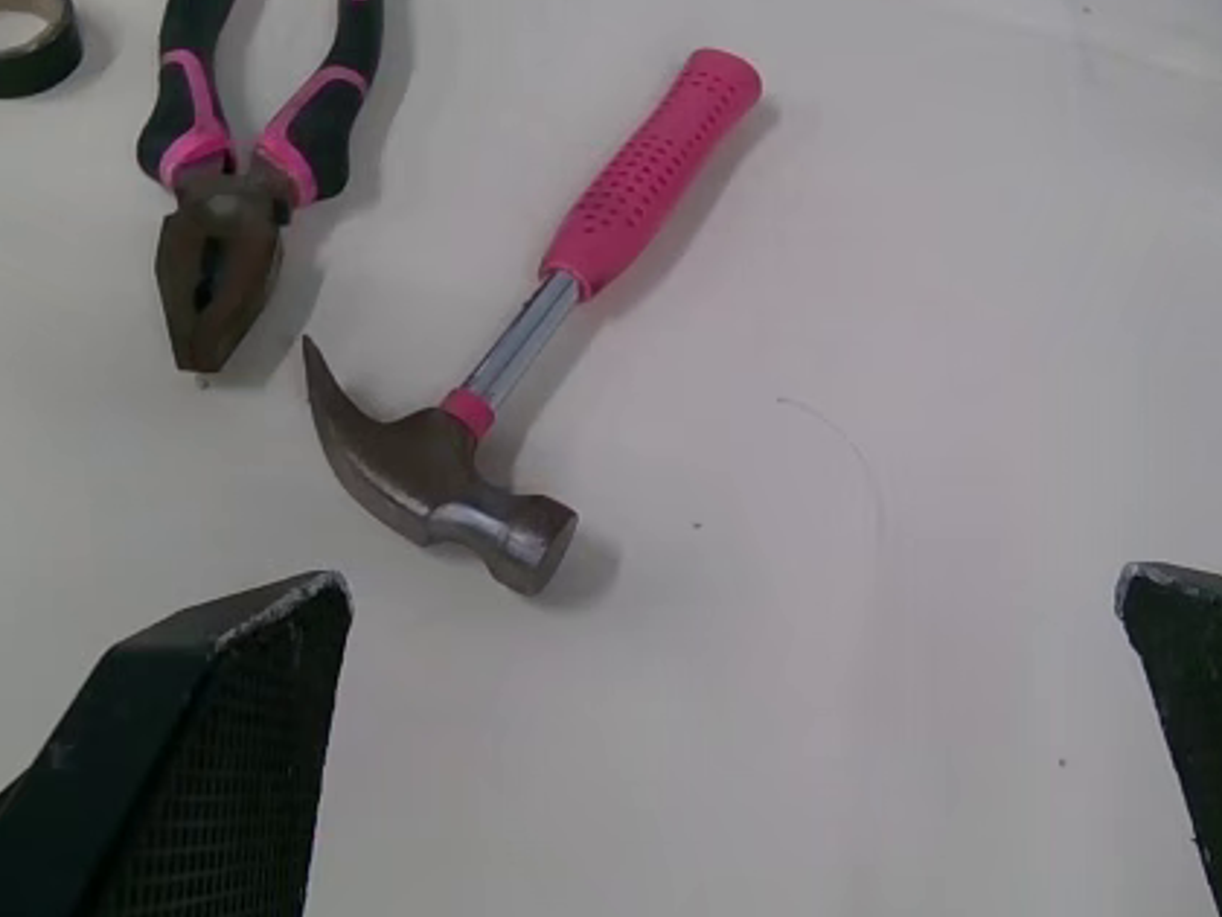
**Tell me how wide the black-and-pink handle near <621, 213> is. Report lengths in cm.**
About 1.9 cm

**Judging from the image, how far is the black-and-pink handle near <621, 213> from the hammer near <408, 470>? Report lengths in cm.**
About 9.0 cm

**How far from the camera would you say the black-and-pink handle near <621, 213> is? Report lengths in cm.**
About 28.0 cm

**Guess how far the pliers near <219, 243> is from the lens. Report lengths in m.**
About 0.258 m

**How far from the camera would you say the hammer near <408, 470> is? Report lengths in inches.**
About 9.2 in

